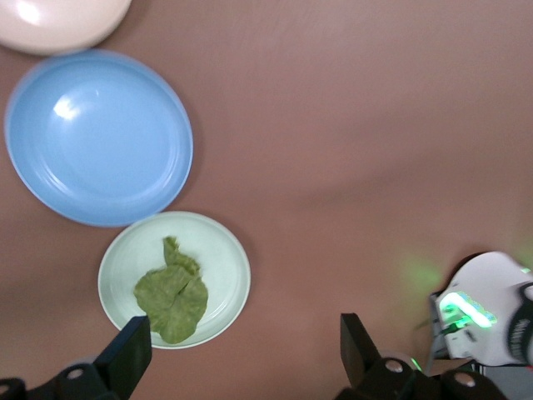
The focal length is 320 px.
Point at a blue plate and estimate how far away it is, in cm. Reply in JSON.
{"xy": [98, 135], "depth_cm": 37.2}
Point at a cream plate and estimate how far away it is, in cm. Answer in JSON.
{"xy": [134, 253], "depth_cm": 41.3}
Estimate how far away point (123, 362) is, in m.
0.12
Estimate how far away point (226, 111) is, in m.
0.40
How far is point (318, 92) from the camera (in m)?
0.42
